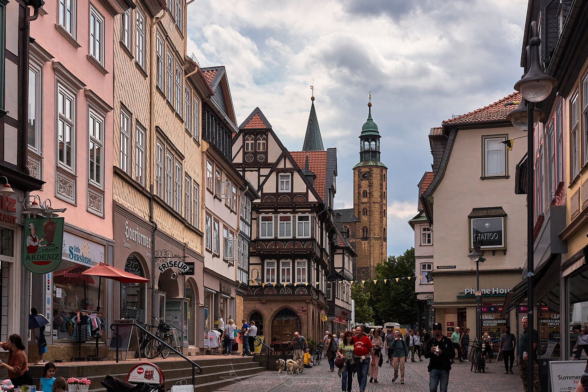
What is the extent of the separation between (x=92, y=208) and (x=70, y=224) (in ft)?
5.98

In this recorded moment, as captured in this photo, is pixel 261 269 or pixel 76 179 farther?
pixel 261 269

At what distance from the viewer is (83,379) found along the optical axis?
11297 millimetres

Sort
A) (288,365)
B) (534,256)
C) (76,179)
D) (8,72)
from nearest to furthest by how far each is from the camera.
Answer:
(8,72)
(76,179)
(534,256)
(288,365)

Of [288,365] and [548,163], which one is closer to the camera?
[548,163]

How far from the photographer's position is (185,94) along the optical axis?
28.7 meters

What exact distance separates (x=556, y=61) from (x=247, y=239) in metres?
30.7

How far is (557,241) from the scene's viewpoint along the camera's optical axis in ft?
53.3

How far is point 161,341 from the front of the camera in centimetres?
1612

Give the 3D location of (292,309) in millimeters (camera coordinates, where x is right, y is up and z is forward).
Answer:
(-121, -8403, 57750)

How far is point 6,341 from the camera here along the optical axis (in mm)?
12844

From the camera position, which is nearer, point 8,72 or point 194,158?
point 8,72

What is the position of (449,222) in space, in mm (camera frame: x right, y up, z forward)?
(7844, -1327, 39188)

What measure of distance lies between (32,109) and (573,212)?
10.4m

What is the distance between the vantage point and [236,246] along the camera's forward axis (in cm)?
4019

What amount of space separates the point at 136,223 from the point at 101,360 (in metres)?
4.64

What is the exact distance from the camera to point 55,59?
51.4 feet

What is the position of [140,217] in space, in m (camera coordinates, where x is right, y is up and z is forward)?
(-4.26, -0.59, 21.56)

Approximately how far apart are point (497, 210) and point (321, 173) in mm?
31691

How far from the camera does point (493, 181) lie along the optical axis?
38.7 m

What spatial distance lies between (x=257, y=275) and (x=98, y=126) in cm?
3925

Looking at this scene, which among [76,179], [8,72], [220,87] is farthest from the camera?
[220,87]

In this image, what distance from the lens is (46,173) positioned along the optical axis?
1485 centimetres
